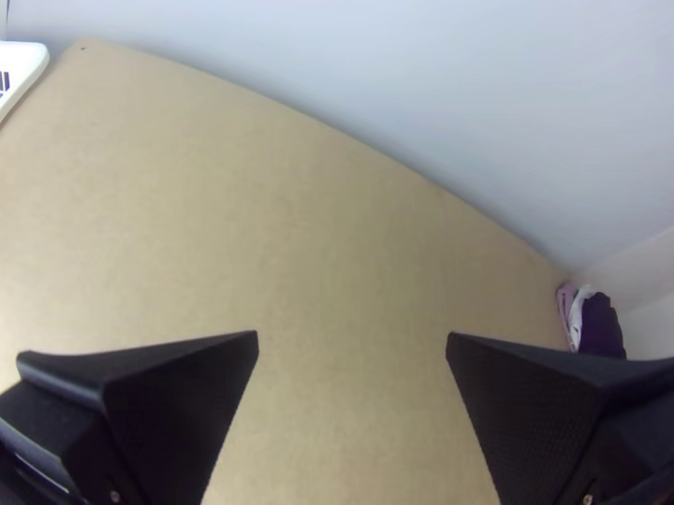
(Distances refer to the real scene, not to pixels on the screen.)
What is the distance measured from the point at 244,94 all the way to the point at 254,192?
0.501 ft

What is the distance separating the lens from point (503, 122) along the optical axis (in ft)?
1.645

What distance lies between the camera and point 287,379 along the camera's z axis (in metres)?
0.262

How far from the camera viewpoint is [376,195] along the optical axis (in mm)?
419

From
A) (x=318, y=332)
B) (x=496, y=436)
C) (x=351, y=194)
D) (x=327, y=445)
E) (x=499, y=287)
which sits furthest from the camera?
(x=499, y=287)

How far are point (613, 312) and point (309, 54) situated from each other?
35.01 inches

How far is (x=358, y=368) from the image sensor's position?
30.1cm

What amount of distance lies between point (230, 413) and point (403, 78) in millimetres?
514

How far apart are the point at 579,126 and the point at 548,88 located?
0.127 metres

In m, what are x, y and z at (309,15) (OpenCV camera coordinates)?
(-0.044, -0.343, 0.375)

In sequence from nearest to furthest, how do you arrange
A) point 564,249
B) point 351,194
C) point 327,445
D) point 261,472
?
1. point 261,472
2. point 327,445
3. point 351,194
4. point 564,249

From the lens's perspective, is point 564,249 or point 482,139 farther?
point 564,249

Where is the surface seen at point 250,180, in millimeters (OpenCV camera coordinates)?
(-90, -75, 323)

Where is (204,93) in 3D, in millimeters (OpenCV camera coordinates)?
(-163, -194, 336)

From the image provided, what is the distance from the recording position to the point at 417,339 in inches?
14.07

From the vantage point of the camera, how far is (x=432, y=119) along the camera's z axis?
1.706ft

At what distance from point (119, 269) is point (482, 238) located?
1.756 feet

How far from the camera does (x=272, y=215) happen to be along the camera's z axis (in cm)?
32.1

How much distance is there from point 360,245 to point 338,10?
0.338 metres

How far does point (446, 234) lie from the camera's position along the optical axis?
47.1cm

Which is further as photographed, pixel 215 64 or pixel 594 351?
pixel 594 351

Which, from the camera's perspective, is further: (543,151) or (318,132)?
(543,151)

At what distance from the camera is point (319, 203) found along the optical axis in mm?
361
